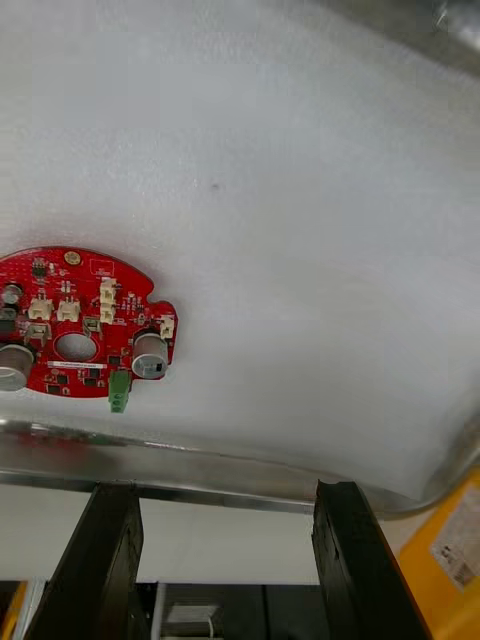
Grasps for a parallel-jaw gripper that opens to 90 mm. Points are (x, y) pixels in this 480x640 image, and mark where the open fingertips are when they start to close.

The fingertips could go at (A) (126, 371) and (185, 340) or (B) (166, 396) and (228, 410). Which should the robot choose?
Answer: A

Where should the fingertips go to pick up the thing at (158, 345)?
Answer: [[109, 350], [191, 352]]

